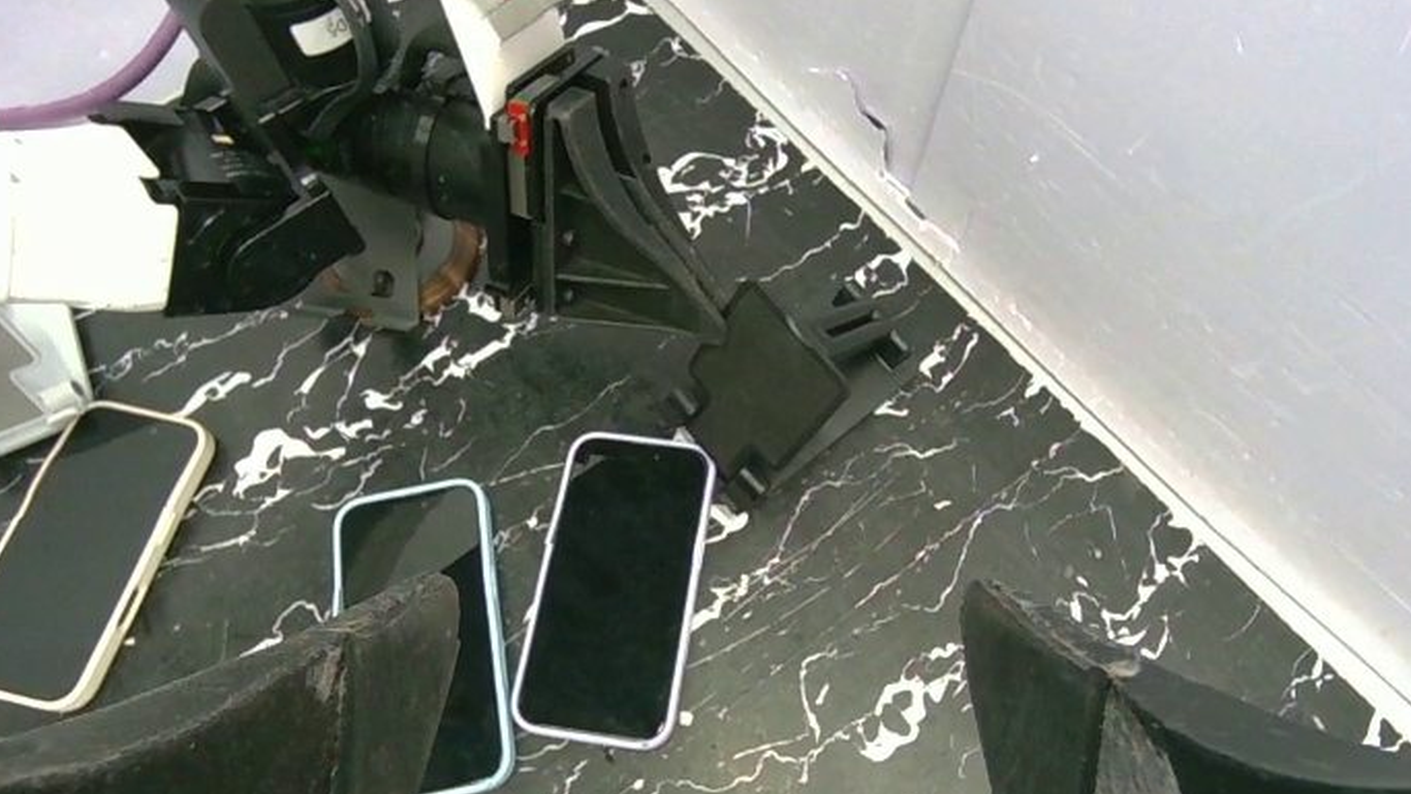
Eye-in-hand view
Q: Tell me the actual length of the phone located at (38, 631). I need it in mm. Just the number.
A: 152
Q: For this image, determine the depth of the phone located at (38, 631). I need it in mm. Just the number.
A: 425
